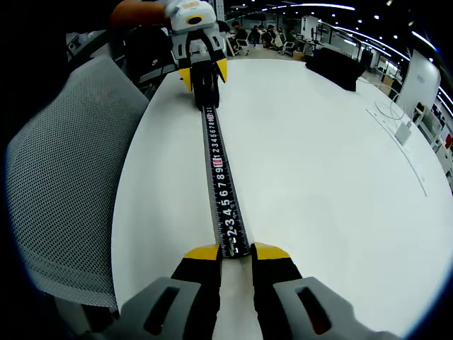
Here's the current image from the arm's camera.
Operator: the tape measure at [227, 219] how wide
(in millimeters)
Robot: 26
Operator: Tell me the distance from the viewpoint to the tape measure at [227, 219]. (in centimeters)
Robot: 13
